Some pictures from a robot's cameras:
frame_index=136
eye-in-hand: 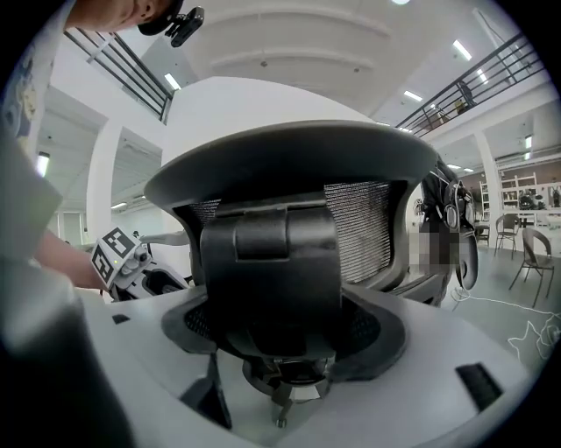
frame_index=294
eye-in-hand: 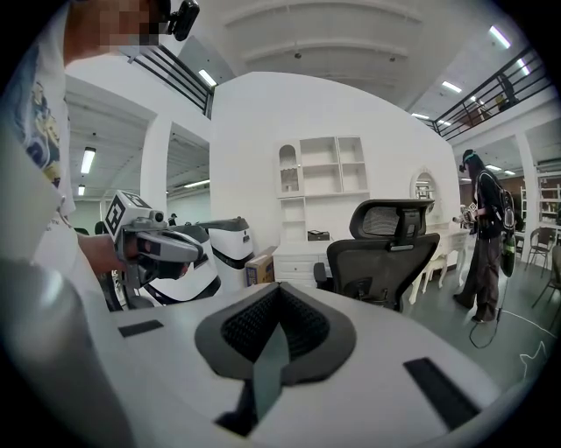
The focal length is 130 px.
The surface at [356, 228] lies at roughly 0.5 metres from the camera.
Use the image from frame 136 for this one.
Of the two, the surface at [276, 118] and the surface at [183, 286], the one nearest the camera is the surface at [183, 286].
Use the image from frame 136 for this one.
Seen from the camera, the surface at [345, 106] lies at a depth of 1.5 metres.
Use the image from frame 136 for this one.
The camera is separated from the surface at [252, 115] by 1.4 metres.
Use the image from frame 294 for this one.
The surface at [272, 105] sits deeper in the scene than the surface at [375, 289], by 1.0 metres.
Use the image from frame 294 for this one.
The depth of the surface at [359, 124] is 1.3 metres.
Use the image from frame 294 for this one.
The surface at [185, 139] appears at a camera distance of 1.6 metres.
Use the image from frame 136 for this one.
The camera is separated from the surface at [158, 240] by 0.9 metres.
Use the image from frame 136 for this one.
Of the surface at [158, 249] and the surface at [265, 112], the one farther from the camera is the surface at [265, 112].
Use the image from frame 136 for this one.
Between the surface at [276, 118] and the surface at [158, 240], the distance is 1.9 metres.
